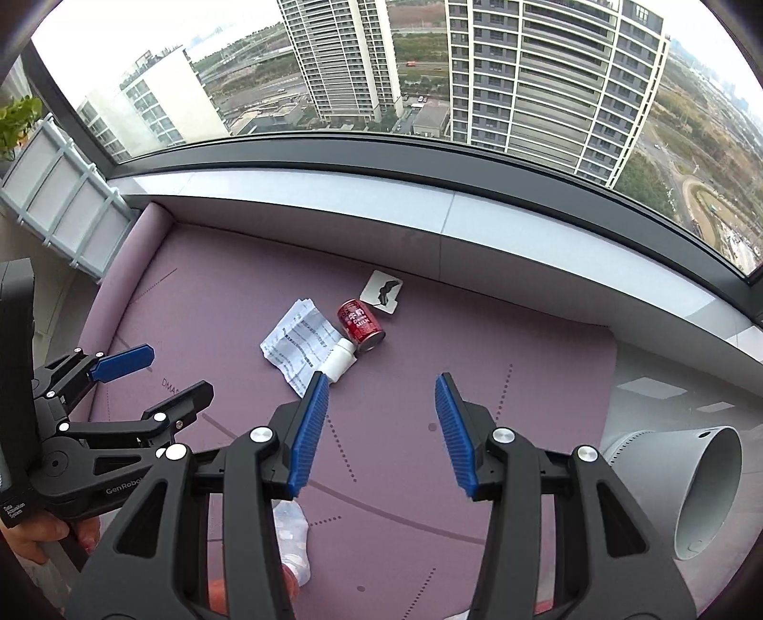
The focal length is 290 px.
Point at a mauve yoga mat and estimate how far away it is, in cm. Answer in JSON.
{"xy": [501, 344], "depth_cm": 54.8}
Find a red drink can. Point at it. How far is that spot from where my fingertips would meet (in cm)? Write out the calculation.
Where the fingertips would meet: at (382, 389), depth ≈ 12.9 cm
Red drink can: at (361, 325), depth ≈ 53.9 cm
Ahead = object depth - fingertip depth = 53.9 - 12.9 = 41.0 cm
Right of the fingertips ≈ -3.5 cm
Down from the fingertips ≈ -0.4 cm
Total distance = √(ahead² + right² + down²) = √(41.0² + (-3.5)² + (-0.4)²) = 41.2 cm
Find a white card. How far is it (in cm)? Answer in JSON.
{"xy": [382, 291], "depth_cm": 60.5}
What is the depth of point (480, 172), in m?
0.488
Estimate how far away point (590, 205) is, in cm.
43.1
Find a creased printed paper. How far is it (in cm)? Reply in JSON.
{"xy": [298, 345], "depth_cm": 58.3}
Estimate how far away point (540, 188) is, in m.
0.458
